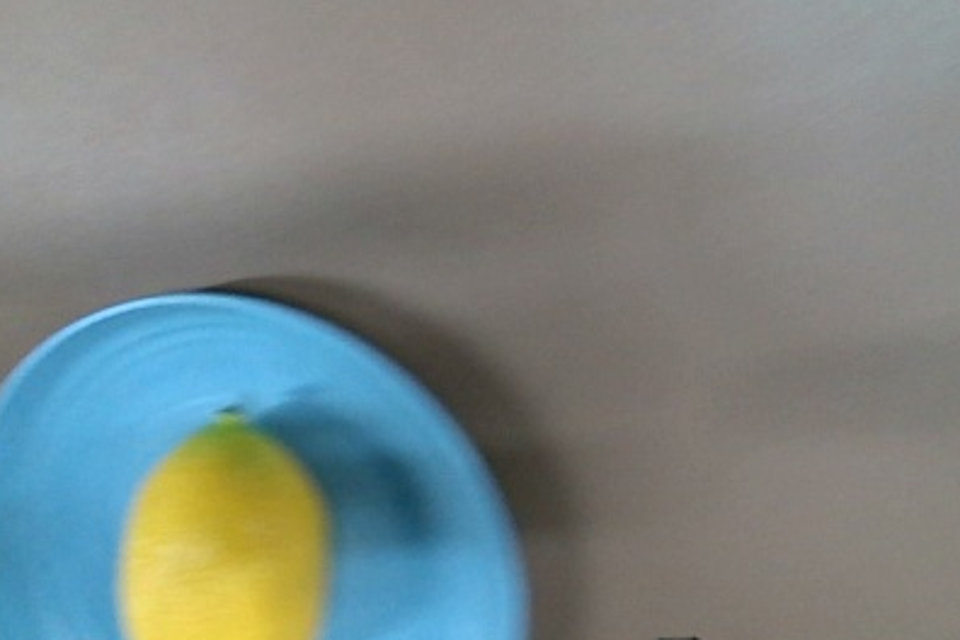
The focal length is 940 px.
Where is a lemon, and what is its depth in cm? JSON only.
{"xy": [226, 561], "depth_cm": 26.9}
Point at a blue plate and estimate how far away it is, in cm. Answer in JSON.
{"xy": [423, 638], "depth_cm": 31.5}
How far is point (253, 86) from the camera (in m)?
0.296
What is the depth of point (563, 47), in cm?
27.0
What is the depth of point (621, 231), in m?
0.278
